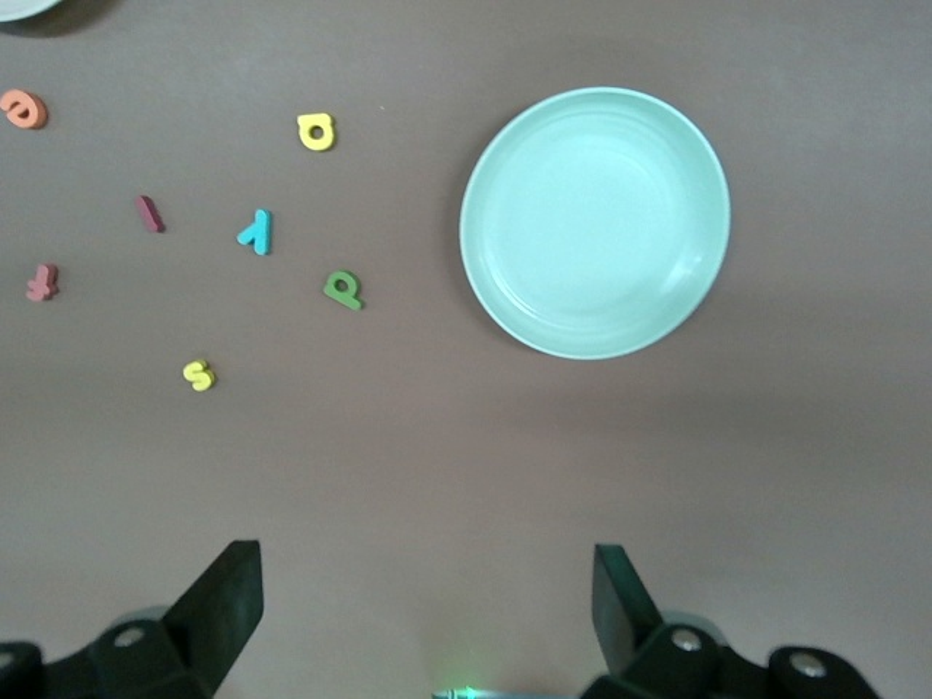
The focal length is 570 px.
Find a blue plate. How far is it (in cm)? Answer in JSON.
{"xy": [597, 214], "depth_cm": 43.3}
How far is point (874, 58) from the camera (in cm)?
39.9
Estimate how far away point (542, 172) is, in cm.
42.3
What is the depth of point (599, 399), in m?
0.489
